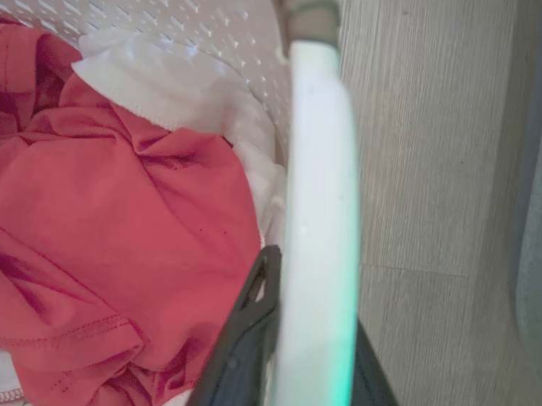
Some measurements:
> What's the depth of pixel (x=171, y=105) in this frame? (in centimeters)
Approx. 18.5 cm.
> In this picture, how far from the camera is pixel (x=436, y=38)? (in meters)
Approx. 0.367 m.
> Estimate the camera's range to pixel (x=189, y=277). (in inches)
Approx. 7.3 in.
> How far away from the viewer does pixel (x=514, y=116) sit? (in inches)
Approx. 13.6 in.
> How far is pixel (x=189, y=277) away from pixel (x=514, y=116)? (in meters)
Approx. 0.355 m.
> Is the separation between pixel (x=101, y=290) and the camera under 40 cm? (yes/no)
Yes.
